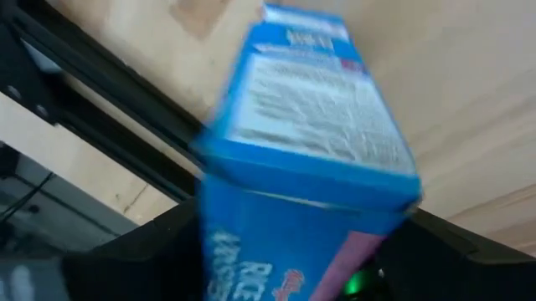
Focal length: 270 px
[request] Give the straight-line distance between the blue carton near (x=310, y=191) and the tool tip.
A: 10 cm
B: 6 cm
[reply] B
